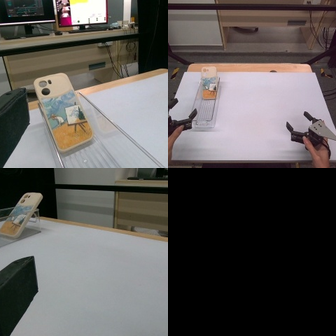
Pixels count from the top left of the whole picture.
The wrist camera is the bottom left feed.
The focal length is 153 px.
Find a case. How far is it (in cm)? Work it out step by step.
Pixel: (20, 213)
Edge pixels: (7, 236), (36, 192)
Span in pixels = √((36 − 7)² + (236 − 192)²) = 53 px
Real span ≈ 16.7 cm
Distance from the camera = focal length × real span / span in pixels = 153 × 16.7 / 53 = 48.2 cm
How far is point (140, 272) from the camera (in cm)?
28.8
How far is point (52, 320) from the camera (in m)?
0.193
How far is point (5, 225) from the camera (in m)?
0.446
